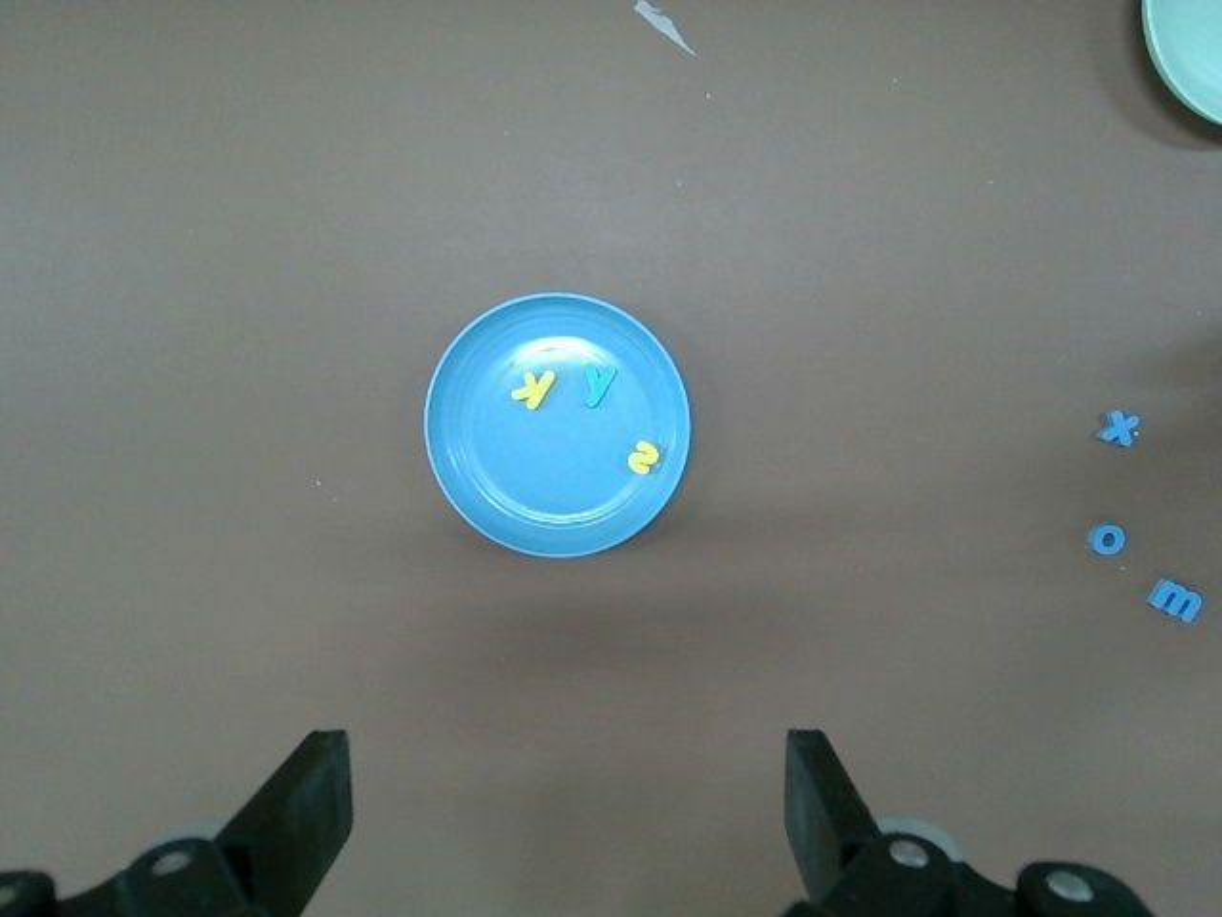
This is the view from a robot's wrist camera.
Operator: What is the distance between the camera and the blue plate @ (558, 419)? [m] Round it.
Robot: 0.57 meters
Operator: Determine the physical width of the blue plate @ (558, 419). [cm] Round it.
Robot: 20 centimeters
